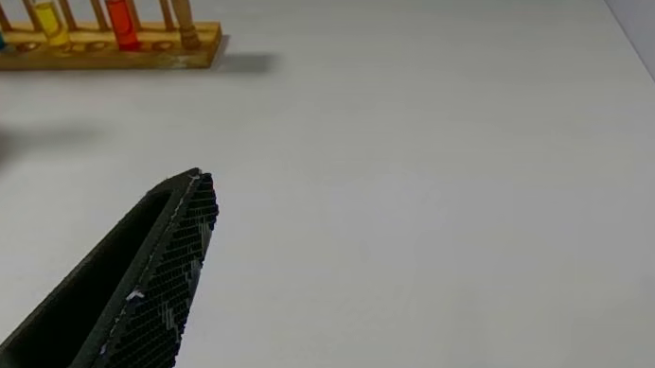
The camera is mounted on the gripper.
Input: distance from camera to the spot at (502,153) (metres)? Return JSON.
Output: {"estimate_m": 0.478}
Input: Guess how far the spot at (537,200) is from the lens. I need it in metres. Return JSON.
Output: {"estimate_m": 0.431}
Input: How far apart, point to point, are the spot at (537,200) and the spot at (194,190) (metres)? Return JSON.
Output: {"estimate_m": 0.359}
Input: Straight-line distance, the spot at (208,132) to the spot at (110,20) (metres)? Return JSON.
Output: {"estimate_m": 0.188}
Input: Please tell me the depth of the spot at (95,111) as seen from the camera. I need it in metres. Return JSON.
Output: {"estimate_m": 0.539}
